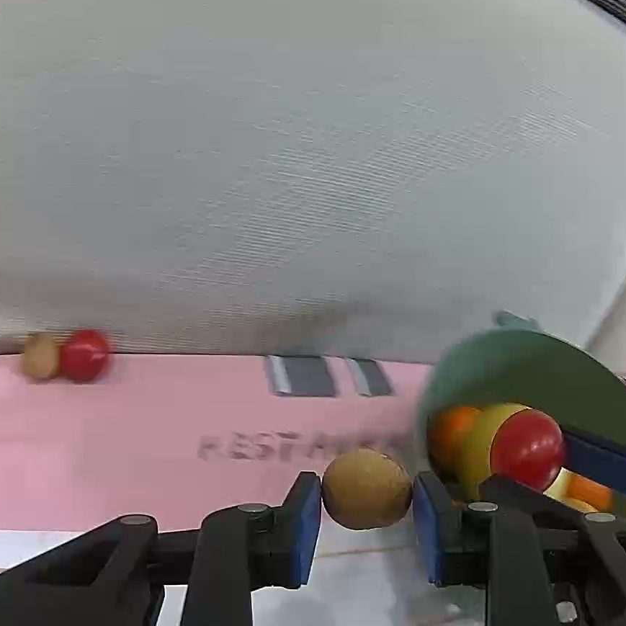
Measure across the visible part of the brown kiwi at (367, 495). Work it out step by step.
Real span ≈ 2.1 cm
Endpoints: (367, 448), (367, 529)
Span in the image = 529 - 448 = 81 px
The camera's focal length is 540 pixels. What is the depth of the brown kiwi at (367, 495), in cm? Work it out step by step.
Depth = focal length * real span / span in the image = 540 * 2.1 / 81 = 14.0 cm
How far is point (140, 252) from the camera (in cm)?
27.8
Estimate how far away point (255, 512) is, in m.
0.099
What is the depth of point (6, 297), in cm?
25.9
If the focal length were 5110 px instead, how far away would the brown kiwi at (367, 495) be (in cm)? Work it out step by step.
Depth = focal length * real span / span in the image = 5110 * 2.1 / 81 = 132.5 cm
